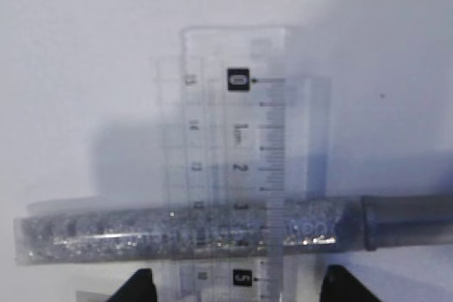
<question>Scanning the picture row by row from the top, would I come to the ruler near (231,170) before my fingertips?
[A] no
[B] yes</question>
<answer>[B] yes</answer>
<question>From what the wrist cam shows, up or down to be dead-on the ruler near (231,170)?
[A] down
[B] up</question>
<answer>[B] up</answer>
